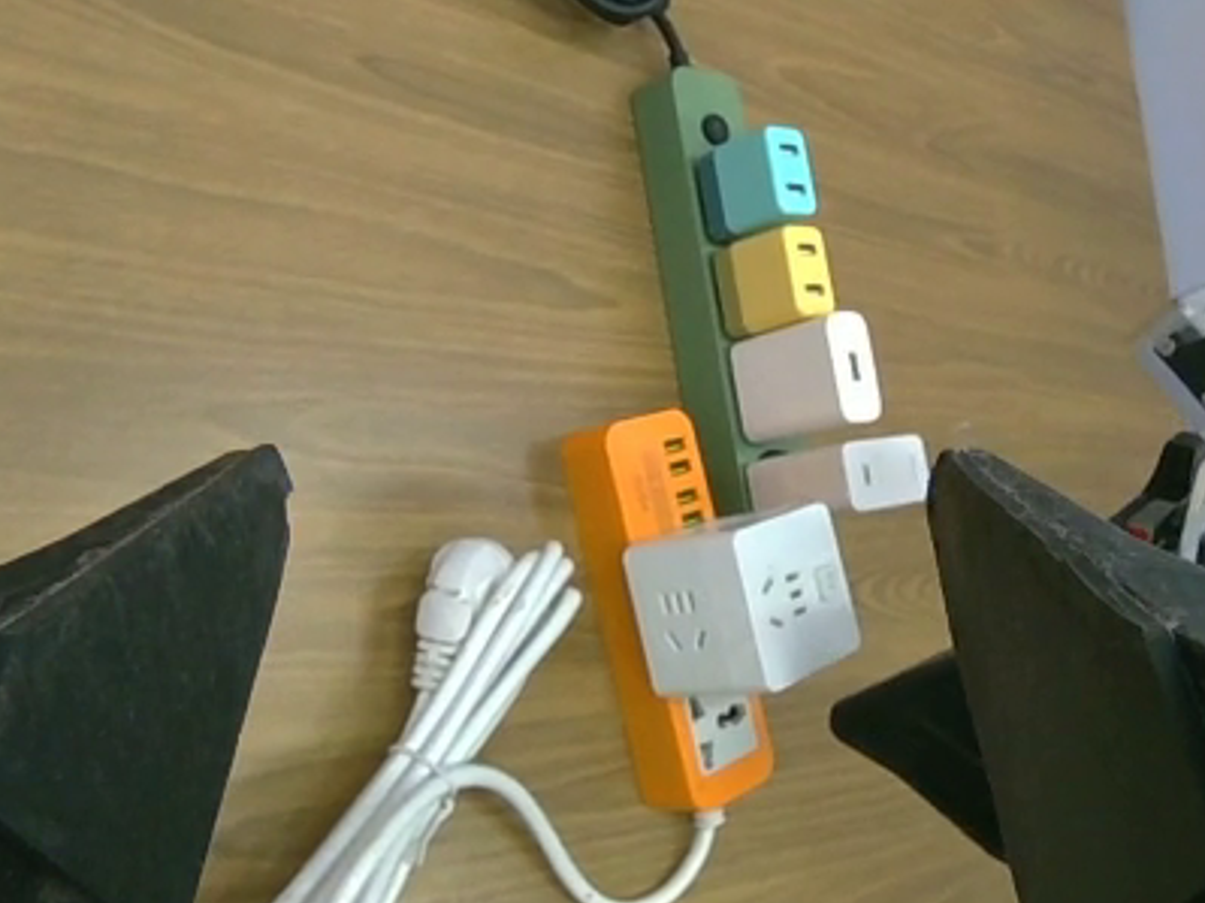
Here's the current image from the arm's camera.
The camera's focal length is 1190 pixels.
**If the yellow plug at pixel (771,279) is your reference, is the white cube adapter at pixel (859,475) up or down in this image?**
down

**To head to the white cube adapter, should the small teal block at pixel (756,179) move down or up in the image?**
down

**Does the small teal block at pixel (756,179) measure over 29 mm across? (Y/N)**
Y

**Quick check: is the yellow plug less than 20 mm wide? (Y/N)**
N

